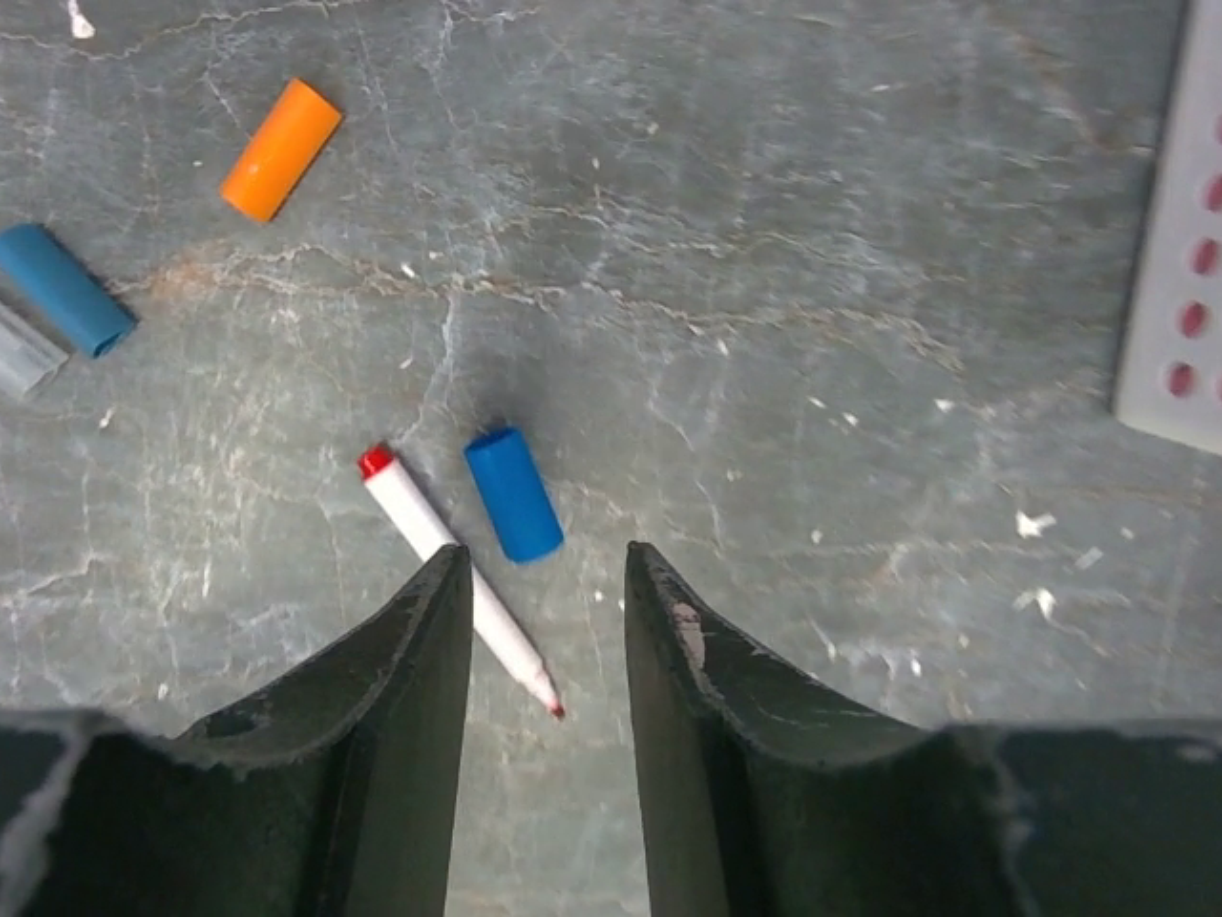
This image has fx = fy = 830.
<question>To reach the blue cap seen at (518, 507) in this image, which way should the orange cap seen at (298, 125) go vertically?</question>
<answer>down</answer>
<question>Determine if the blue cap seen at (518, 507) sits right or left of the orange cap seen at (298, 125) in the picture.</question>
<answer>right</answer>
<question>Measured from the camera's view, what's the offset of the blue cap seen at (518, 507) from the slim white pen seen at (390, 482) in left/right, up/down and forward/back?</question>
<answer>3.1 cm right, 0.6 cm down and 0.0 cm forward</answer>
